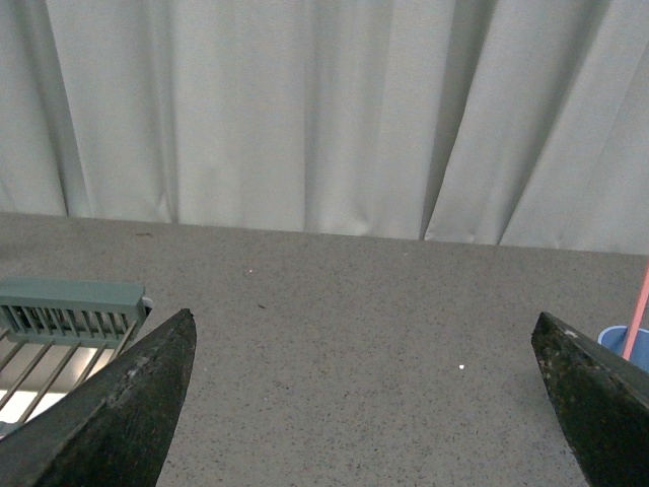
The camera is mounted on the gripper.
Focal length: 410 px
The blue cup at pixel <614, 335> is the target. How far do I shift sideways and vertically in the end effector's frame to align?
9.6 inches right / 6.7 inches down
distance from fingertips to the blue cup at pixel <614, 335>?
About 13.8 inches
